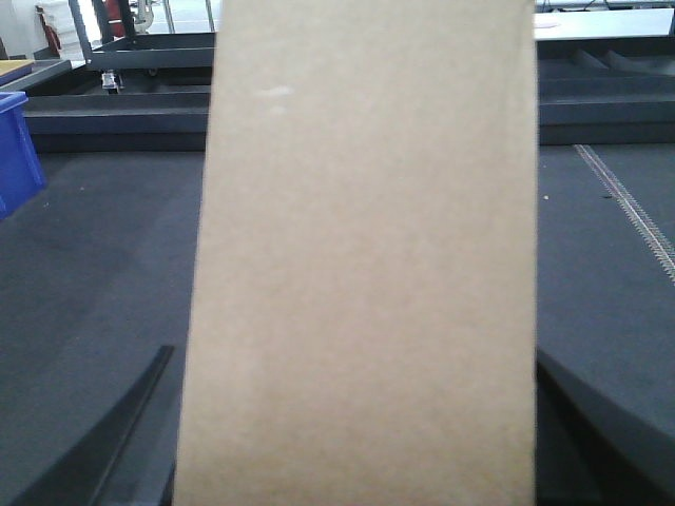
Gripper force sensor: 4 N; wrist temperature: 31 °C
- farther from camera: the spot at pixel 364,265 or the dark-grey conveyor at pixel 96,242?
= dark-grey conveyor
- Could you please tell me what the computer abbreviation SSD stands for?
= Solid-state drive
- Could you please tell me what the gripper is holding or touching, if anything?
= A plain tan object, apparently a box
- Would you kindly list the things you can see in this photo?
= There is a large plain tan object that looks like a box, a dark-grey belt-like surface with a zigzag seam, dark rails or frames, part of a blue container, and blurry dark shapes at the bottom edge.
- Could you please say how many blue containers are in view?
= There is one blue container, partly in view at the left edge.
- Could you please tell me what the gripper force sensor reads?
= 4 N
